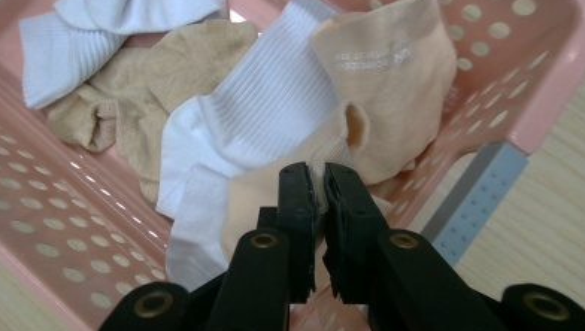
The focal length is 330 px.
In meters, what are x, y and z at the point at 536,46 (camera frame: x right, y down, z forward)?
(0.103, -0.050, 0.139)

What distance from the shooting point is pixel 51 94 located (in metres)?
0.188

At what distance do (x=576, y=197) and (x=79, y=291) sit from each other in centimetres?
25.6

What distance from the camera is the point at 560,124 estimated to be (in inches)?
7.73

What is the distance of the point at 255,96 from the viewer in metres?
0.183

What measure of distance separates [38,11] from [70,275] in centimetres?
19.4

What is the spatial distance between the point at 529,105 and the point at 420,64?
0.159ft

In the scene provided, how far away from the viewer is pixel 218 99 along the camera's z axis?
16.8cm

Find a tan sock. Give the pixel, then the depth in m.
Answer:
(158, 73), 0.187 m

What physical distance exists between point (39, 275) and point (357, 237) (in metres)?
0.112

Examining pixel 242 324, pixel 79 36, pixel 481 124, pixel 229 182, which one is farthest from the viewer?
pixel 79 36

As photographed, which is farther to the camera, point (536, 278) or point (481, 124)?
point (536, 278)

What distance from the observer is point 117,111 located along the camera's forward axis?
7.18 inches

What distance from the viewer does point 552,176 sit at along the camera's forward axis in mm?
192

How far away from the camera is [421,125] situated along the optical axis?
17.0 cm

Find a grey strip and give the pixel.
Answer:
(472, 200)

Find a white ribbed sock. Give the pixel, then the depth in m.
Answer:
(263, 103), 0.184 m

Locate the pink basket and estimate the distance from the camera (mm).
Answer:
(24,237), 123 mm

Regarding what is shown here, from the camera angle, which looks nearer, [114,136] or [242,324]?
[242,324]

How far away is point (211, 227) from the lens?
0.176 m

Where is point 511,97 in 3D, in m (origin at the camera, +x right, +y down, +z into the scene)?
(0.088, -0.027, 0.131)
